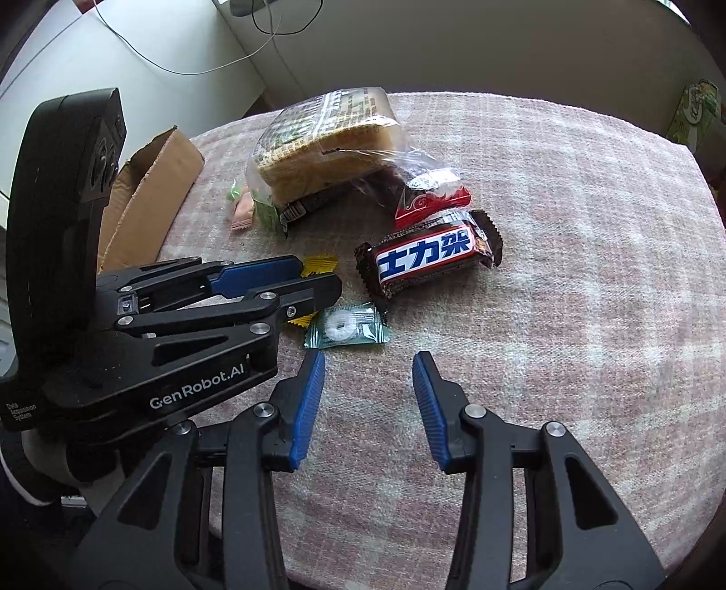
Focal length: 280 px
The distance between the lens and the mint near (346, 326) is 149 mm.
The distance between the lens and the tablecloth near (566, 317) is 120 mm.
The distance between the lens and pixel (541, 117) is 172 mm.
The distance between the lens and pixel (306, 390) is 89 mm.
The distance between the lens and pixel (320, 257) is 175 mm.
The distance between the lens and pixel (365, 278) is 152 mm.
